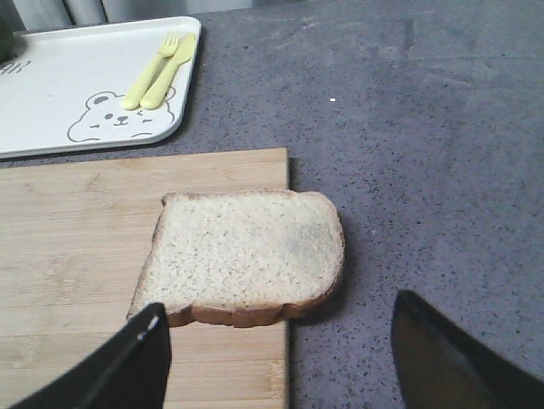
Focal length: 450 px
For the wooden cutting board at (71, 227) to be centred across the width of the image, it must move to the right.
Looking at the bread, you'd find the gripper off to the right in this shot.
